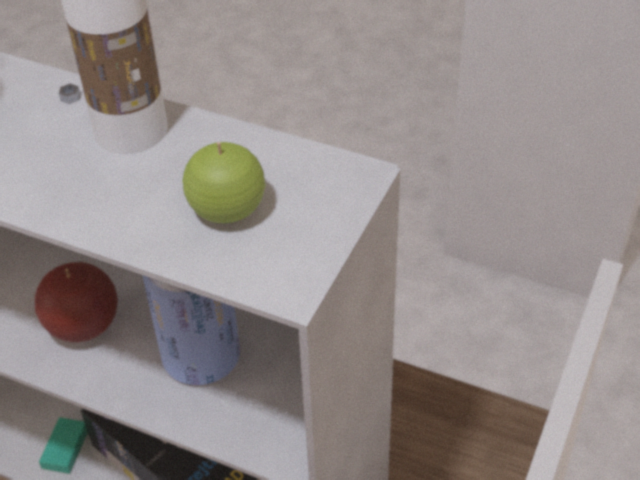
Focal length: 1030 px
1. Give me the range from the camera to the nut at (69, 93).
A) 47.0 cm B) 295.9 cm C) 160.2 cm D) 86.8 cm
D
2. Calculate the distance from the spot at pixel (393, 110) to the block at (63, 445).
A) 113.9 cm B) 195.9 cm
B
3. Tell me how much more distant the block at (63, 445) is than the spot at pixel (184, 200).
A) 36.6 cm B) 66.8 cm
A
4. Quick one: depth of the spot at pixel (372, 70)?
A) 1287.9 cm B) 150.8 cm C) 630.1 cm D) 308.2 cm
D
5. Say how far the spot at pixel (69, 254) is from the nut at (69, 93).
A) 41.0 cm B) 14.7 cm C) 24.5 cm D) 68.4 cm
C
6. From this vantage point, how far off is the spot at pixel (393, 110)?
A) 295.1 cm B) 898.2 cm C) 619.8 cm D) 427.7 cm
A
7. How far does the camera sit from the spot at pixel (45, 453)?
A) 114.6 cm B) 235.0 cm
A
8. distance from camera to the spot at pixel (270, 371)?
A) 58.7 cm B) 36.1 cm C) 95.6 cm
C
